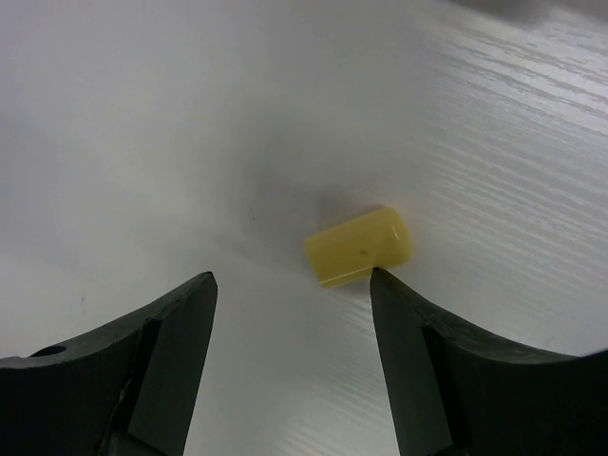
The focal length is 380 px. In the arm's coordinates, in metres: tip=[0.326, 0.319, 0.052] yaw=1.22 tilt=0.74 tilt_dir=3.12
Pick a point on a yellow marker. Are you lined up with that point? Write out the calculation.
Yellow marker: at (345, 252)
Where the gripper would land if lowered straight down: (309, 263)
Gap right in the image ~ 0.019 m
Gap up in the image ~ 0.009 m
Image right, in the arm's axes = (cos(yaw), sin(yaw)) = (cos(1.22), sin(1.22)) = (0.344, 0.939)
Image up, in the arm's axes = (-sin(yaw), cos(yaw)) = (-0.939, 0.344)
Move = gap right * image right + gap up * image up = 0.019 * (0.344, 0.939) + 0.009 * (-0.939, 0.344) = (-0.002, 0.021) m
New position = tip + move = (0.326, 0.319) + (-0.002, 0.021) = (0.324, 0.340) m
Length of the move = sqrt((-0.002)**2 + 0.021**2) = 0.021 m
Lined up (within 0.02 m)? 0.021 >= 0.02, so no
